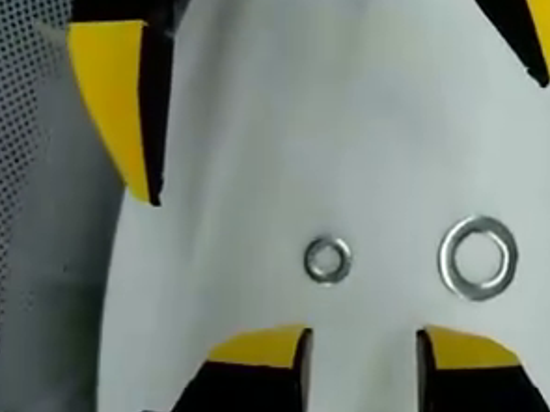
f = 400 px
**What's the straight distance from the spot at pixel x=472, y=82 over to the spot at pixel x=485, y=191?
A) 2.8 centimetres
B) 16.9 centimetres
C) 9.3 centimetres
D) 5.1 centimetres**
D) 5.1 centimetres

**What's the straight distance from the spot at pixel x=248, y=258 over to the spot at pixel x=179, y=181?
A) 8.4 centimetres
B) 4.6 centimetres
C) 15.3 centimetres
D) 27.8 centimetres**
B) 4.6 centimetres

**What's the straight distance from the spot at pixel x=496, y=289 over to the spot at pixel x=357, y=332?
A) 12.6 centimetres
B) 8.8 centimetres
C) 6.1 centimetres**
C) 6.1 centimetres

